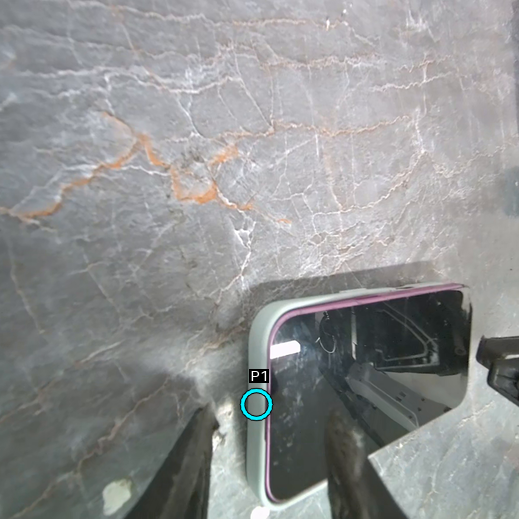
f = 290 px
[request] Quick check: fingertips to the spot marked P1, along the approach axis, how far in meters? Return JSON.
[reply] {"estimate_m": 0.011}
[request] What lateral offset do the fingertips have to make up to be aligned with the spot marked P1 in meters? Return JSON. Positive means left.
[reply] {"left_m": 0.004}
